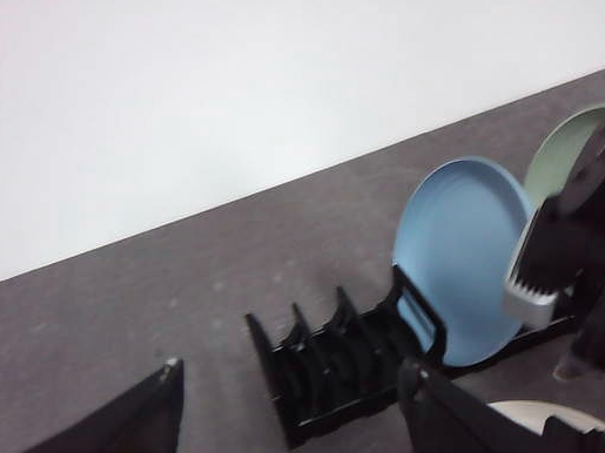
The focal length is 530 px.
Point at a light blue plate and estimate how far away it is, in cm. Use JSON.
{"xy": [465, 217], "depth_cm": 53.9}
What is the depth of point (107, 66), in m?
0.728
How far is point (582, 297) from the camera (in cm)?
54.7
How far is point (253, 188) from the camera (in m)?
0.893
